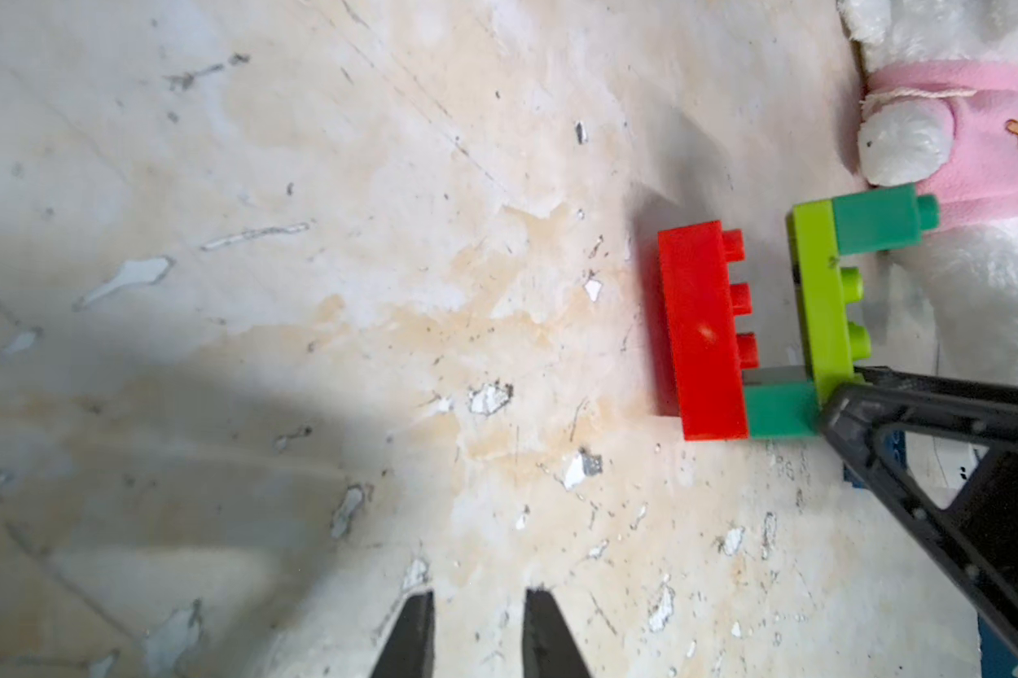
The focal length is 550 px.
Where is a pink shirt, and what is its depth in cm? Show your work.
Position in the image: (999, 178)
Opposite edges: (961, 62), (984, 221)
Size in pixels = sqrt((984 - 961)^2 + (221 - 62)^2) = 161 px
Physical size: about 10.0 cm
Distance from the camera = focal length * physical size / size in pixels = 550 * 10.0 / 161 = 34.2 cm
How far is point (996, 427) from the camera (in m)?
0.13
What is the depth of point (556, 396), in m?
0.15
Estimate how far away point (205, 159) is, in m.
0.10
